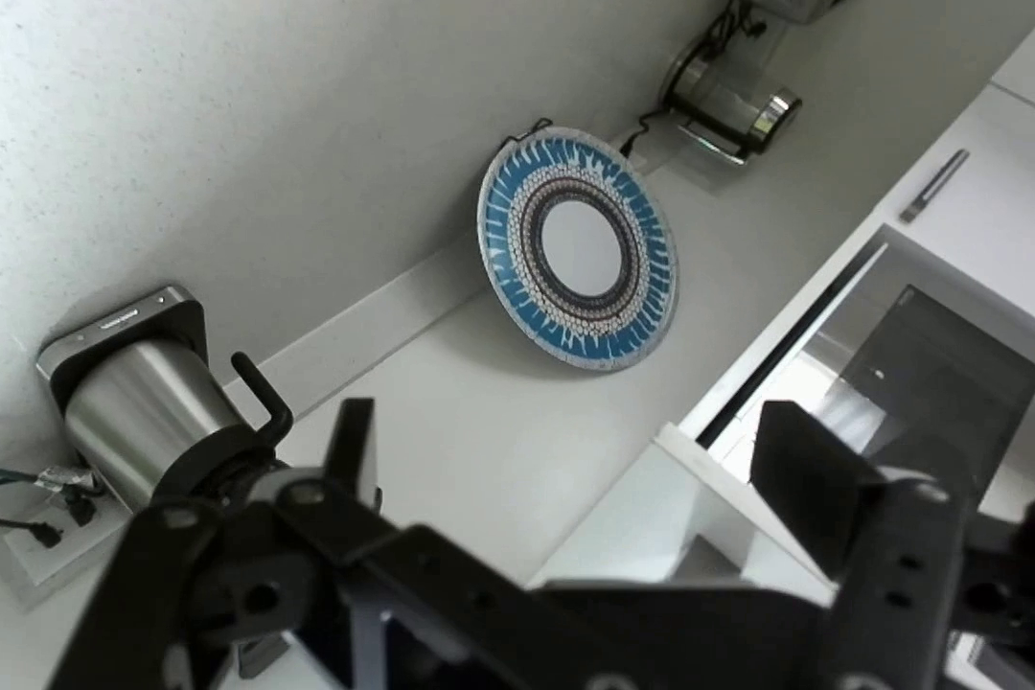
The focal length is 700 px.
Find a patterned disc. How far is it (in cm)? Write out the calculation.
Location: (578, 250)
Edges: (523, 139), (632, 364)
Apparent size = sqrt((632 - 523)^2 + (364 - 139)^2) = 250 px
True size ≈ 41.3 cm
Distance from the camera = focal length * true size / apparent size = 700 * 41.3 / 250 = 115.6 cm
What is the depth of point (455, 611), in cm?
8.2
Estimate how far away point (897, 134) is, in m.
1.603
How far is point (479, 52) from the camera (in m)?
0.915
